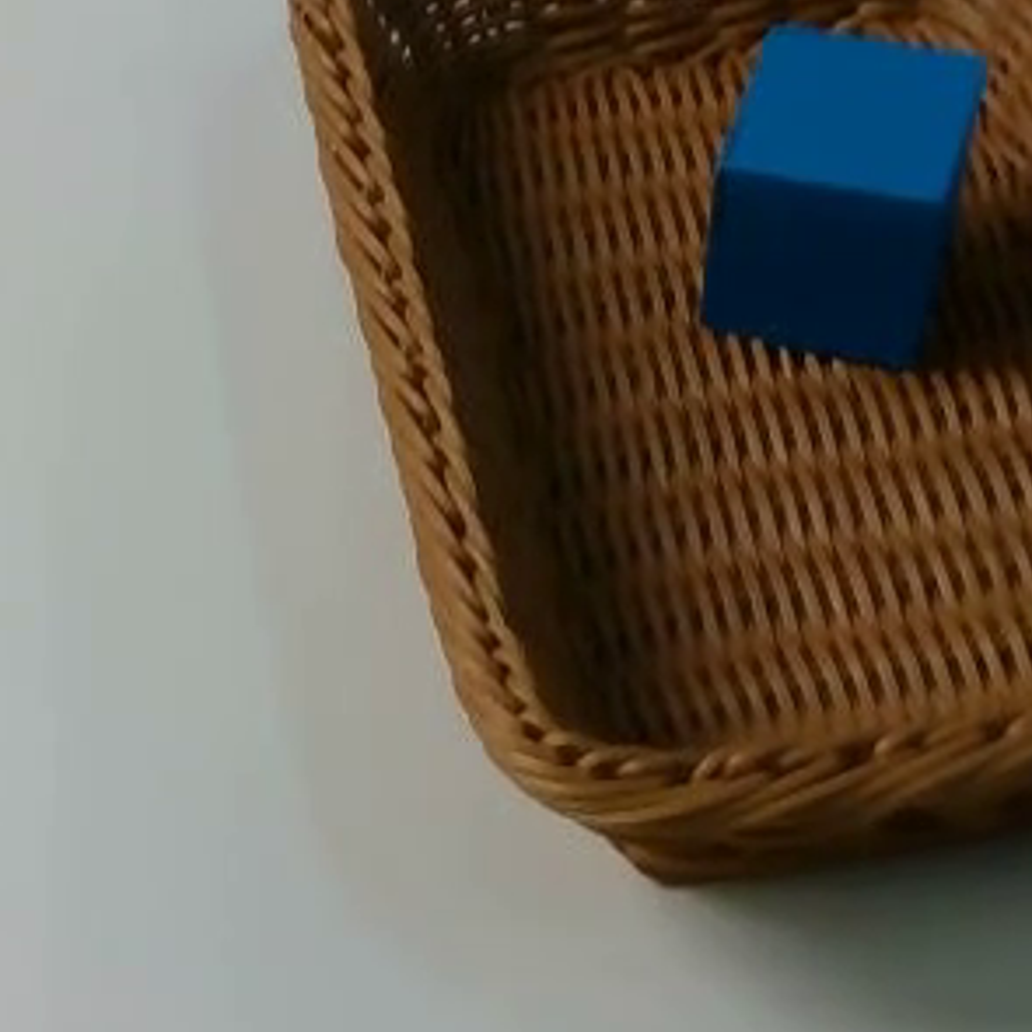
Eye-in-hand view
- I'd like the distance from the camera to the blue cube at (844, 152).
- 46.5 cm
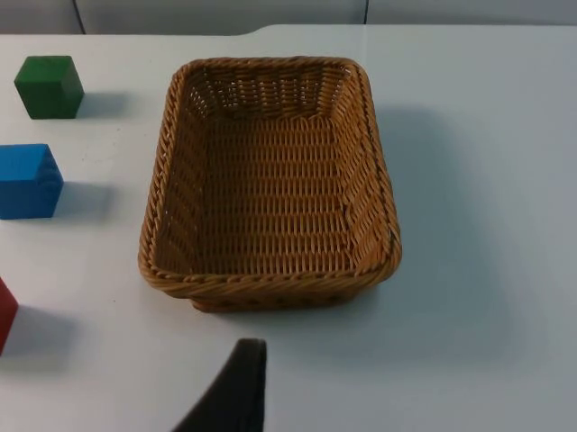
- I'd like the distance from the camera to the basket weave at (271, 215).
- 51.5 cm
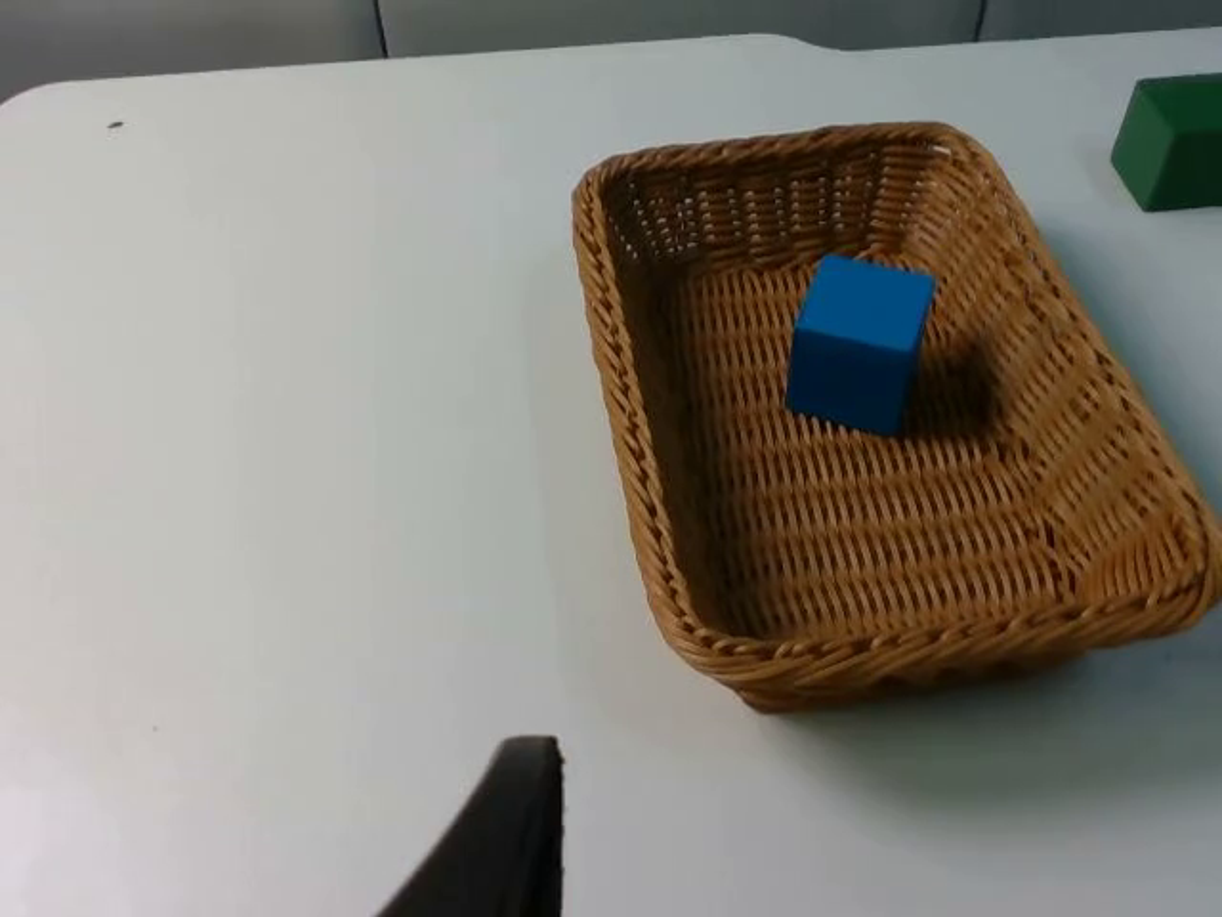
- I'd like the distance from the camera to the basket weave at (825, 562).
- 46.6 cm
